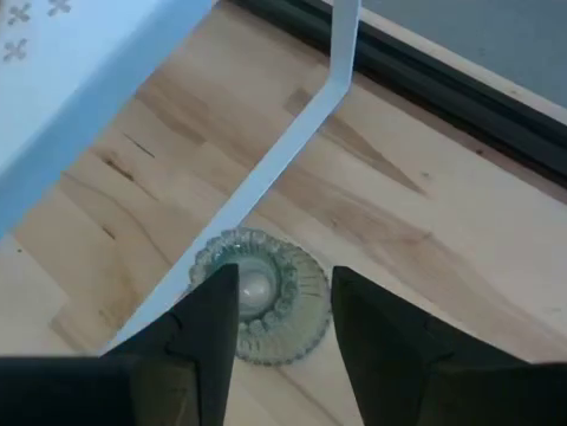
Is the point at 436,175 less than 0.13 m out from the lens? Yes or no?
No.

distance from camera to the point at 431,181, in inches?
9.1

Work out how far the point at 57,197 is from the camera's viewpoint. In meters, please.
0.245

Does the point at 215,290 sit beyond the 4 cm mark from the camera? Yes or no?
Yes.

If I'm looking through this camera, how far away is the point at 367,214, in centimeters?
22.8

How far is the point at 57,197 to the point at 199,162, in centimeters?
10.0

